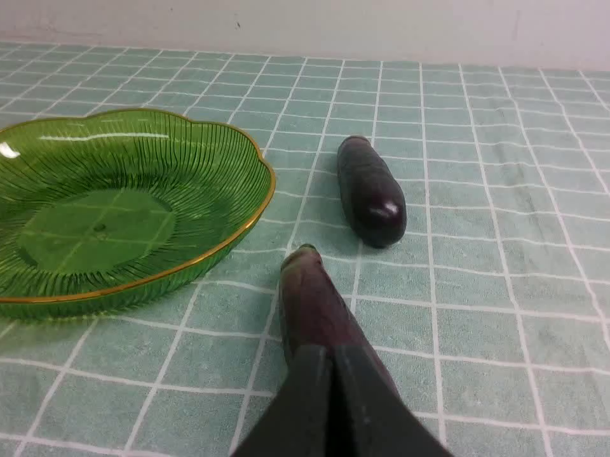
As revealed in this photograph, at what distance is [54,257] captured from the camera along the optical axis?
15.41 inches

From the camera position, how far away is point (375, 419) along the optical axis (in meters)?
0.085

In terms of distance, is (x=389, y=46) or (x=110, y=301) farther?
(x=389, y=46)

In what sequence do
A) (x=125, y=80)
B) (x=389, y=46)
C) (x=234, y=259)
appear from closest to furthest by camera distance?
(x=234, y=259) < (x=125, y=80) < (x=389, y=46)

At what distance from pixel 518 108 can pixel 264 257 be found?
370 millimetres

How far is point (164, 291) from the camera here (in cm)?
33.5

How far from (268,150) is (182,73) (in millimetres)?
238

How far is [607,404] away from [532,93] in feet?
1.464

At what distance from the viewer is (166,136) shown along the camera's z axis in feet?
1.642

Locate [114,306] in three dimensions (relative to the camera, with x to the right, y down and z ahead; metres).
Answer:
(-0.107, 0.044, 0.325)

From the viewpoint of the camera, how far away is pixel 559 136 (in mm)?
556

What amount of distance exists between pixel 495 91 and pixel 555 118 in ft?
0.282

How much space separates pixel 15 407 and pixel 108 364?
48mm

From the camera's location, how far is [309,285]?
12.24 inches

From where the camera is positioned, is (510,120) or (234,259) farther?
(510,120)

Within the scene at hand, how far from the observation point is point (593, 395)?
29.6cm

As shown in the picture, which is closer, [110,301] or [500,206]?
[110,301]

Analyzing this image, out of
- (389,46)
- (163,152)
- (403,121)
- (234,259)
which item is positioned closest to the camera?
(234,259)

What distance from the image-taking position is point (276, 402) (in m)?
0.091

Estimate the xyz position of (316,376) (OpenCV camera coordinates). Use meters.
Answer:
(0.002, 0.026, 0.099)

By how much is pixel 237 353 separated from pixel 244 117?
33.0 centimetres

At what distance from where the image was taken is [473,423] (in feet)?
0.922

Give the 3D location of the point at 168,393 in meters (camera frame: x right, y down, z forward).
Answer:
(-0.071, 0.086, 0.299)
